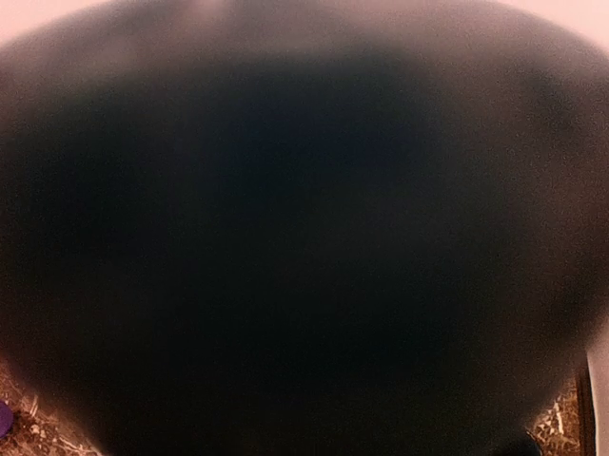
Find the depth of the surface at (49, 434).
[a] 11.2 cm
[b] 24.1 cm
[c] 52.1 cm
[b]
